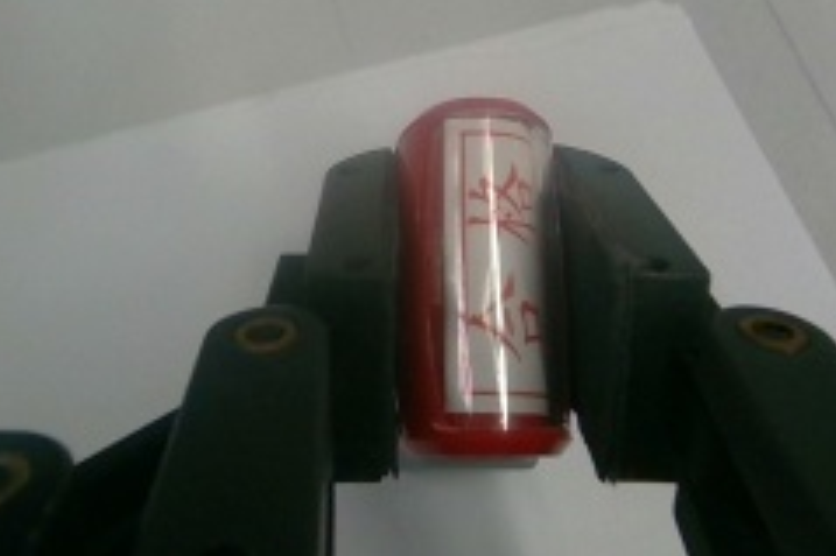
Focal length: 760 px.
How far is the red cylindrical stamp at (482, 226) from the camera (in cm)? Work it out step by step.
Physical size ≈ 4.3 cm
Edge pixels: (482, 99), (482, 456)
Size in pixels = 456 − 99 = 357 px
Distance = focal length × physical size ÷ size in pixels = 760 × 4.3 ÷ 357 = 9.2 cm
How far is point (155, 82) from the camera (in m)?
0.153
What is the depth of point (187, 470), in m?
0.055
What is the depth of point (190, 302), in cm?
13.6
